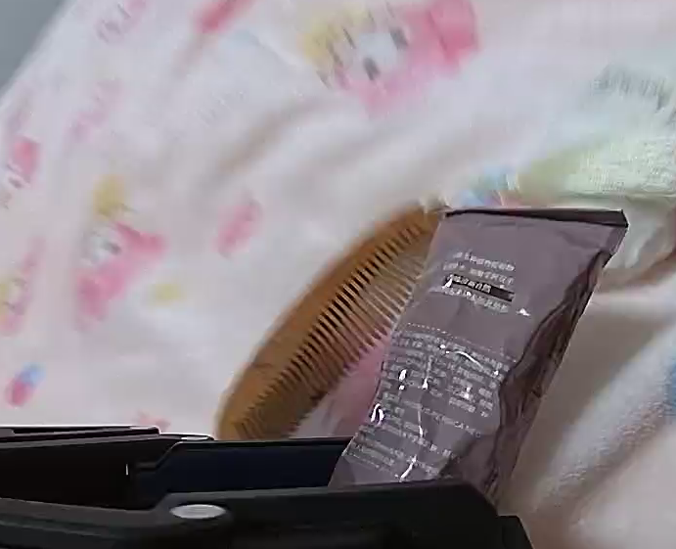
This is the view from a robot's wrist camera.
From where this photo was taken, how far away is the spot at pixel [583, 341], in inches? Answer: 6.4 inches
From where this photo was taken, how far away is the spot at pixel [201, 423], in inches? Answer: 9.9 inches
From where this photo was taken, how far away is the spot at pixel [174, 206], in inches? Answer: 12.9 inches
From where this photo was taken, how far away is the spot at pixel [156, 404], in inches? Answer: 10.9 inches
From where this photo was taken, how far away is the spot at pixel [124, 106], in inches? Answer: 17.4 inches
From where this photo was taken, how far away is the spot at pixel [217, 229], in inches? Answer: 11.8 inches
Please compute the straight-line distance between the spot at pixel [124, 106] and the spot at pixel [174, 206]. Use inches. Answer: 6.6 inches
